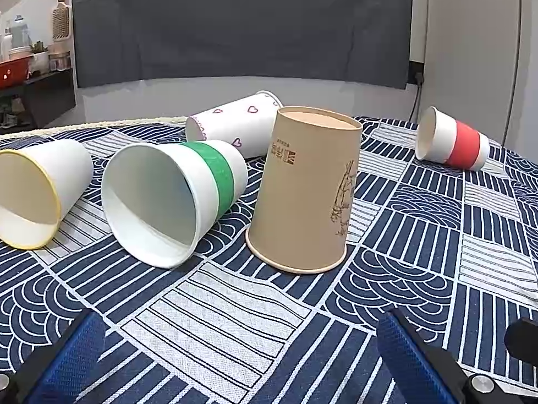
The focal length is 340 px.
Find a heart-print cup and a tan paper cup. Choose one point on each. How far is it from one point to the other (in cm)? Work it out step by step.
Heart-print cup: pixel (244, 122), depth ~ 31.9 cm
Tan paper cup: pixel (299, 227), depth ~ 18.7 cm
Difference across the image ~ 10.1 cm
Depth difference = 31.9 - 18.7 = 13.2 cm
Distance = sqrt(difference across the image**2 + depth difference**2) = sqrt(10.1**2 + 13.2**2) = 16.6 cm
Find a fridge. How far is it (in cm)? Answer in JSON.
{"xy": [510, 63], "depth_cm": 61.1}
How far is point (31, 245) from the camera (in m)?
0.207
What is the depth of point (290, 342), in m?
0.153
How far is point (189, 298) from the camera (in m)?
0.178
